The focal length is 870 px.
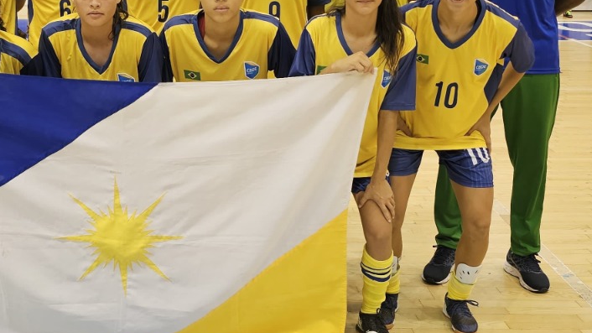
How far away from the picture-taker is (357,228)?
485cm

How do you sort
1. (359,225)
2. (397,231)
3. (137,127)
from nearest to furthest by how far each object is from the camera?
(137,127)
(397,231)
(359,225)

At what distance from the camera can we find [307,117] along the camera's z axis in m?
3.19

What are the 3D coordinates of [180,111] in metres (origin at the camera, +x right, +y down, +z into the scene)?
(-0.42, -0.20, 3.13)

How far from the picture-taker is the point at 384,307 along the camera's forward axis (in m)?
3.57

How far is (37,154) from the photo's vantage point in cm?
312

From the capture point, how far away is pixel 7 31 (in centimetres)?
411

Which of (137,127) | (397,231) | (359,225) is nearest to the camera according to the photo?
(137,127)

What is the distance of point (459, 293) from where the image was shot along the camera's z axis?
12.0 ft

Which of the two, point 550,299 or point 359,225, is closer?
point 550,299

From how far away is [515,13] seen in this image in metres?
3.97

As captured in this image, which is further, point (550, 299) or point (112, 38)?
point (550, 299)

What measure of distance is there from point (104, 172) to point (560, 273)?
2.34m

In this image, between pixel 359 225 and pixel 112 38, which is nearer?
pixel 112 38

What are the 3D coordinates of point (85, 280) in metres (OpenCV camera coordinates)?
(-0.78, 0.42, 3.18)

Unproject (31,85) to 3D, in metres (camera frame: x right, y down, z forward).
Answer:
(-0.95, -0.29, 3.09)

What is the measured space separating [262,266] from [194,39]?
2.99 ft

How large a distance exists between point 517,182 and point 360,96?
1290mm

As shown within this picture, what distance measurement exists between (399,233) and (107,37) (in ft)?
4.81

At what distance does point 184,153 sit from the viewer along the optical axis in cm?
315

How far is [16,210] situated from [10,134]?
0.28 metres

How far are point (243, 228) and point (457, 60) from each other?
3.51ft

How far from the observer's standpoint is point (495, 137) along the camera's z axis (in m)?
7.17
